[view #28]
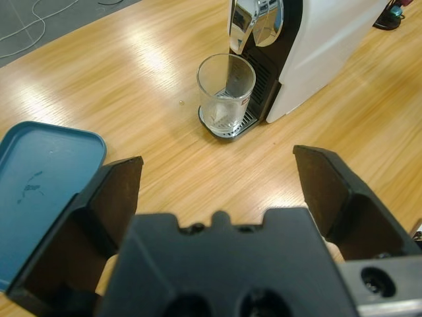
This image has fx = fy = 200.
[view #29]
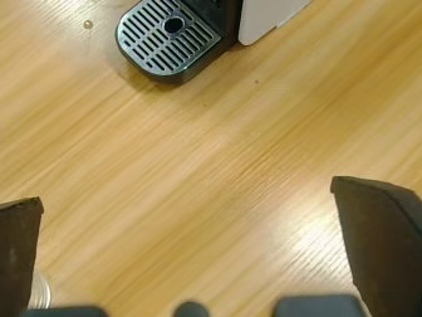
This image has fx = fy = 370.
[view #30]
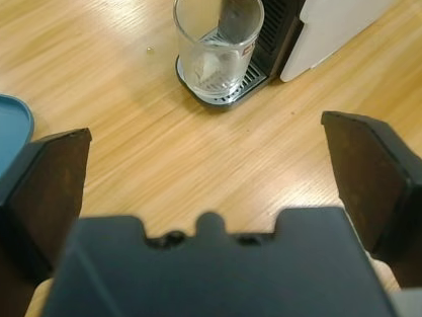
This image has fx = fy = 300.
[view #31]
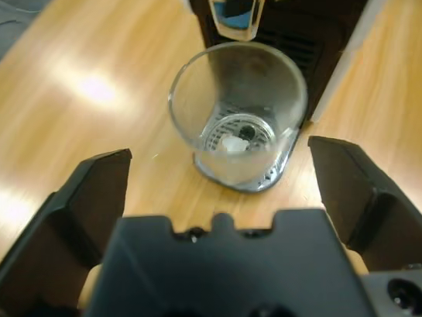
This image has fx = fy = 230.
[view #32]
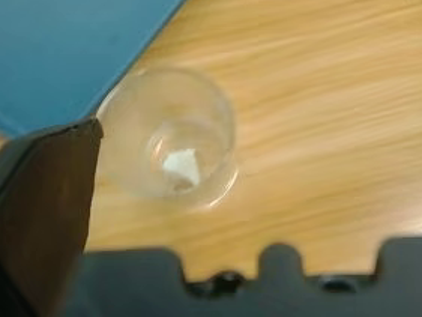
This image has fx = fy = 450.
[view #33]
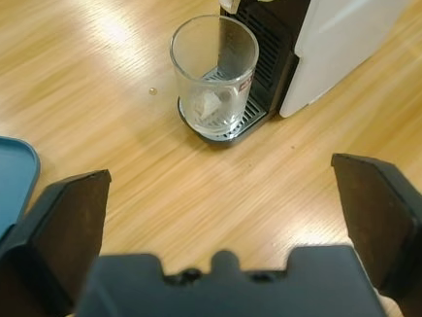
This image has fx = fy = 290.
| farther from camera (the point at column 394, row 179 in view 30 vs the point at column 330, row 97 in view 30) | the point at column 330, row 97 in view 30 |
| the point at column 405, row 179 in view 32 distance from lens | 30 centimeters |
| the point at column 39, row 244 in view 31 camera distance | 7 centimeters |
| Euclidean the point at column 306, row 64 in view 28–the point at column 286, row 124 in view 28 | 12 centimeters |
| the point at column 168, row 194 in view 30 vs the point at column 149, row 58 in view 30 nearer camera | the point at column 168, row 194 in view 30 |
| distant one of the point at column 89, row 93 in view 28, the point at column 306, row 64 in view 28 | the point at column 89, row 93 in view 28 |
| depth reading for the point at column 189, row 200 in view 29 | 33 centimeters |
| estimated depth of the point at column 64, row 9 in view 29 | 41 centimeters |
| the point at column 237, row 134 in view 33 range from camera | 31 centimeters |
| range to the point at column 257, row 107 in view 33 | 32 centimeters |
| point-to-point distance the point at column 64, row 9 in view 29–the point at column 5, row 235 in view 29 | 37 centimeters |
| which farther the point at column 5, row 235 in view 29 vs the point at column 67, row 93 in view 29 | the point at column 67, row 93 in view 29 |
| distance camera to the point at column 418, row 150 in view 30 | 33 centimeters |
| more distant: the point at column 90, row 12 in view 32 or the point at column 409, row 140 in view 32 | the point at column 90, row 12 in view 32 |
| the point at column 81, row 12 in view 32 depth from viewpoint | 35 centimeters |
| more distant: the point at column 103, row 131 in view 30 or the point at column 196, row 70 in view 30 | the point at column 103, row 131 in view 30 |
